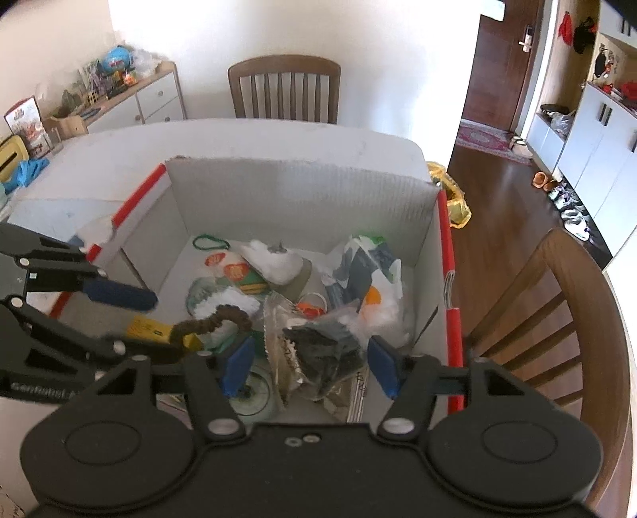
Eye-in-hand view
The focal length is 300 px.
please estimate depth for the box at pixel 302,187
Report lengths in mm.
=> 266 millimetres
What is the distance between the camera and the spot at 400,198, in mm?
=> 247 millimetres
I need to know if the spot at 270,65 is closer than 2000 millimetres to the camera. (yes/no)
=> yes
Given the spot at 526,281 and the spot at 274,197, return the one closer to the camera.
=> the spot at 274,197
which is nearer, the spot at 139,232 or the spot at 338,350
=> the spot at 338,350
